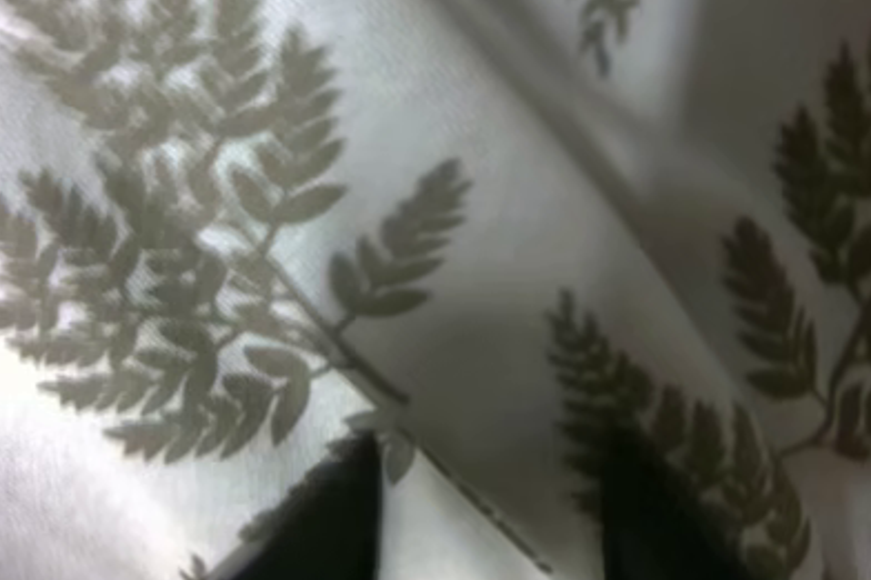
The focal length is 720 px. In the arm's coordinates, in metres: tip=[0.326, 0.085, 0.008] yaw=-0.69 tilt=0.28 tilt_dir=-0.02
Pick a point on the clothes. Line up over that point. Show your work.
Clothes: at (232, 267)
Spot straight below the gripper: (482, 461)
Offset right in the picture ~ -0.031 m
Offset up in the picture ~ 0.029 m
Picture right, in the arm's axes = (cos(yaw), sin(yaw)) = (cos(-0.69), sin(-0.69)) = (0.771, -0.637)
Picture up, in the arm's axes = (-sin(yaw), cos(yaw)) = (0.637, 0.771)
Move = offset right * picture right + offset up * picture up = -0.031 * (0.771, -0.637) + 0.029 * (0.637, 0.771) = (-0.005, 0.042) m
Goal = tip + move = (0.326, 0.085) + (-0.005, 0.042) = (0.321, 0.127) m
Distance to move = sqrt((-0.005)**2 + 0.042**2) = 0.042 m
Lined up to begin with (within 0.02 m)? 0.042 >= 0.02, so no
